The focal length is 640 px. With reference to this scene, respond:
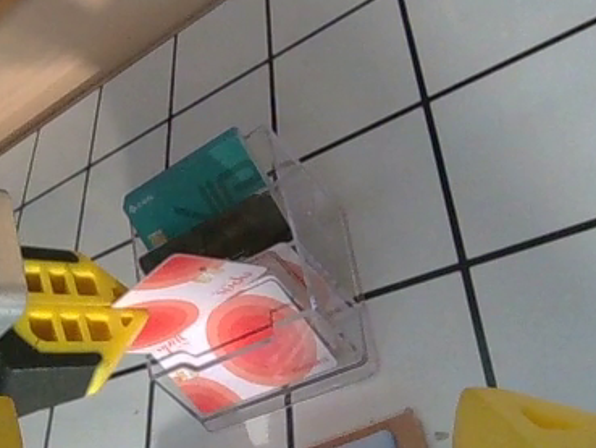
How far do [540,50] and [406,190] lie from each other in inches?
3.67

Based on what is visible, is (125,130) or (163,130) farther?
(125,130)

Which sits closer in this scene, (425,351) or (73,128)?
(425,351)

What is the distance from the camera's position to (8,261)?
0.17 meters

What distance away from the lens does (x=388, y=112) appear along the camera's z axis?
36.6 centimetres

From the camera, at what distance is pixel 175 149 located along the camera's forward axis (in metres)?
0.48

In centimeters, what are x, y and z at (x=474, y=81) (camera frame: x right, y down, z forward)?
(9.0, -7.4, 34.0)

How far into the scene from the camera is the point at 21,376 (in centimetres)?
21.5

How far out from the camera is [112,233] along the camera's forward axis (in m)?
0.48

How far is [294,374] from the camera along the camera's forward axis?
314 millimetres

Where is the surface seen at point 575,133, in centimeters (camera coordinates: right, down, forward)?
(12.2, -4.1, 29.7)

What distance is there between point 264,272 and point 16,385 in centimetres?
11.5

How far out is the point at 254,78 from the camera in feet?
1.49

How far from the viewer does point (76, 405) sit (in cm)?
41.8

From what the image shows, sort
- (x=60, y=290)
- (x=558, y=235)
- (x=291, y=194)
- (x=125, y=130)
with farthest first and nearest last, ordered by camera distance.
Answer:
1. (x=125, y=130)
2. (x=291, y=194)
3. (x=558, y=235)
4. (x=60, y=290)

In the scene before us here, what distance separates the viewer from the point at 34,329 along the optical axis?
225 millimetres

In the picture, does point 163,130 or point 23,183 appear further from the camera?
point 23,183

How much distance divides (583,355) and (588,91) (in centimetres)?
12.0

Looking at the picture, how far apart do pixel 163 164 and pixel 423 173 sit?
0.716 feet

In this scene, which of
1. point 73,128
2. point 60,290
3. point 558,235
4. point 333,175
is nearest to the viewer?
point 60,290

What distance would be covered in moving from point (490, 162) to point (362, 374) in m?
0.12

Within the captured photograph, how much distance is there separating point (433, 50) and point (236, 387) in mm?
213

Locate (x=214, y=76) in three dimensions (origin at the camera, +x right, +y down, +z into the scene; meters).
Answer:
(-0.065, -0.114, 0.484)
